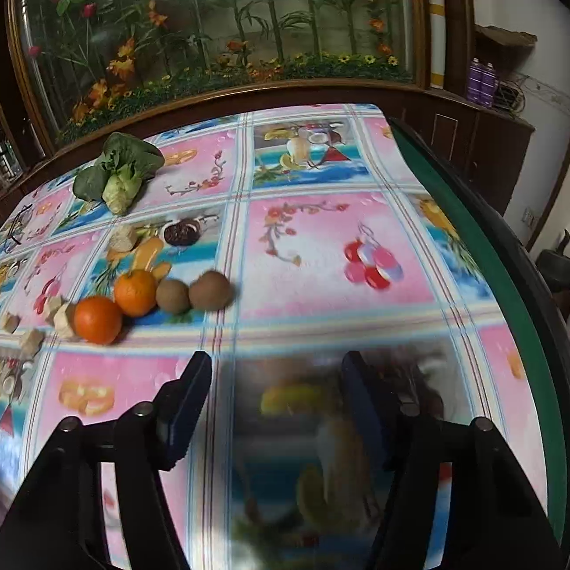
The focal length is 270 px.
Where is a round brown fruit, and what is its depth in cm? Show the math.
Location: (172, 291)
Edge pixels: (170, 278), (174, 314)
Span in pixels = sqrt((174 - 170)^2 + (314 - 278)^2) = 36 px
Physical span: about 2.1 cm
Depth = focal length * physical span / span in pixels = 270 * 2.1 / 36 = 15.8 cm
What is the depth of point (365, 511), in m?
0.081
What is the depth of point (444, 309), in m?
0.138
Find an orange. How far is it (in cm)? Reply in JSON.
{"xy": [136, 287], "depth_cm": 14.7}
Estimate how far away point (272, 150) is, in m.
0.277
